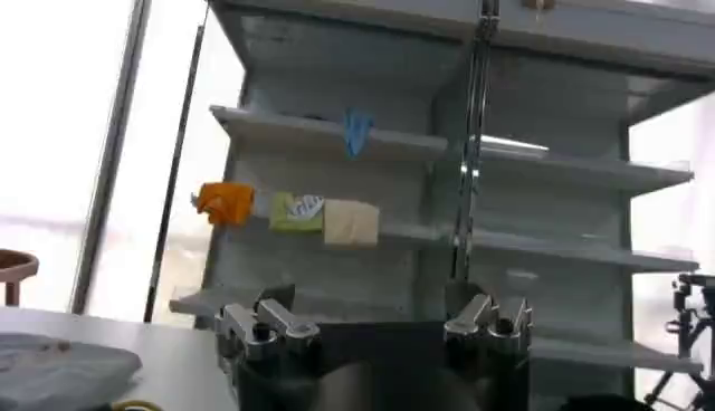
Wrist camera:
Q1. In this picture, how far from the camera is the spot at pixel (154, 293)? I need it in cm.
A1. around 115.5 cm

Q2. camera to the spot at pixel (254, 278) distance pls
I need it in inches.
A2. around 64.3 in

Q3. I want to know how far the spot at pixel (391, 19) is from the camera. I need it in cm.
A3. around 129.2 cm

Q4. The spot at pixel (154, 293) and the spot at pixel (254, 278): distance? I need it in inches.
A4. around 20.1 in

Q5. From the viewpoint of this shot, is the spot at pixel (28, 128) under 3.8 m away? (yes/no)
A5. yes

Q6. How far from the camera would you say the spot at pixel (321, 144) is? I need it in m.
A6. around 1.530 m

